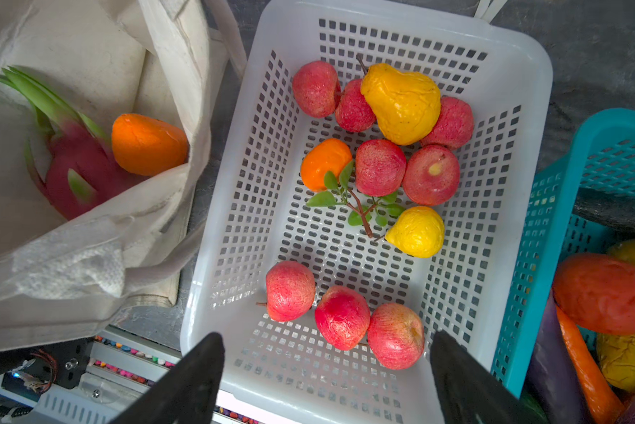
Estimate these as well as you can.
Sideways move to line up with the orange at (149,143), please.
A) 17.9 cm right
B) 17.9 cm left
B) 17.9 cm left
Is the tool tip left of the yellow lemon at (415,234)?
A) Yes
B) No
A) Yes
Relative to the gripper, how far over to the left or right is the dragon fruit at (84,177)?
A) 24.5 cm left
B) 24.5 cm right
A) 24.5 cm left
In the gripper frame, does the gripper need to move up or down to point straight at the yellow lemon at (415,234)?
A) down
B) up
A) down
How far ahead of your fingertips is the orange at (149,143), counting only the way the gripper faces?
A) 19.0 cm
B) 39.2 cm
A) 19.0 cm
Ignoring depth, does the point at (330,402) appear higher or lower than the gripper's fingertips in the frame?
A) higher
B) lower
B) lower
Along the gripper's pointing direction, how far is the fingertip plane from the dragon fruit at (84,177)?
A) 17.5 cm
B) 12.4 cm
A) 17.5 cm
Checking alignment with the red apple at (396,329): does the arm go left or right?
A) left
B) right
B) right
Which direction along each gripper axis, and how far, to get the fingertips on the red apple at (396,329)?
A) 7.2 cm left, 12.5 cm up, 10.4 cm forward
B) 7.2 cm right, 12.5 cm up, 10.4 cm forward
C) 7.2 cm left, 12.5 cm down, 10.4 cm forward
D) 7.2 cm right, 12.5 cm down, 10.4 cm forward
D) 7.2 cm right, 12.5 cm down, 10.4 cm forward
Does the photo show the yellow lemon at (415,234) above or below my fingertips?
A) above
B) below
A) above
